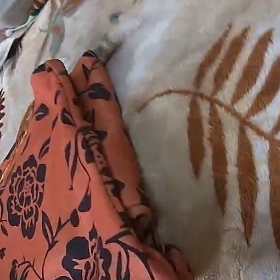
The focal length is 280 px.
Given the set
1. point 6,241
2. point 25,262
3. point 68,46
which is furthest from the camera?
point 68,46

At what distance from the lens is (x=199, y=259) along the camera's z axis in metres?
0.14

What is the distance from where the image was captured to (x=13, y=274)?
8.75 inches

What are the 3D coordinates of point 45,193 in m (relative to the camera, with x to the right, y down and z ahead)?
(-0.076, 0.042, 0.215)

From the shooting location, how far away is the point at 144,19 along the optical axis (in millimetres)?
237

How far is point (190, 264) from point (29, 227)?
0.15m

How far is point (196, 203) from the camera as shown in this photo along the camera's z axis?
0.15 m

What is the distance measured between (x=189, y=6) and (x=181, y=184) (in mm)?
137

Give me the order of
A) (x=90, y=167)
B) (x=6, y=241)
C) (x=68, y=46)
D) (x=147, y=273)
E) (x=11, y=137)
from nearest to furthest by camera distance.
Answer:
(x=147, y=273) < (x=90, y=167) < (x=6, y=241) < (x=68, y=46) < (x=11, y=137)

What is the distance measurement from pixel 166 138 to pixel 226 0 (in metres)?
0.11

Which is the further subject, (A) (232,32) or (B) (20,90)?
(B) (20,90)

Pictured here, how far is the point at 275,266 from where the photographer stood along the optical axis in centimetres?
11.0

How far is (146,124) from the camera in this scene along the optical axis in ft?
0.61

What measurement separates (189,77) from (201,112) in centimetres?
2.7

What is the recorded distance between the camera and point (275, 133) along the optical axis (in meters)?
0.13

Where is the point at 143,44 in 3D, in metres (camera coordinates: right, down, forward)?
(0.004, -0.079, 0.222)

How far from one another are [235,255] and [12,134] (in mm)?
368

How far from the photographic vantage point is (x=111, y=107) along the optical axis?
0.21m

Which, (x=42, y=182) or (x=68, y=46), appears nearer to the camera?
(x=42, y=182)

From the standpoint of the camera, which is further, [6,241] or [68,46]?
[68,46]

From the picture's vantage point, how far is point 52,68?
0.26 meters

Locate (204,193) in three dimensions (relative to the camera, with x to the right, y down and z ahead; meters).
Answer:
(0.035, 0.028, 0.147)

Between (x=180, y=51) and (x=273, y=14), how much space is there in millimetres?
69
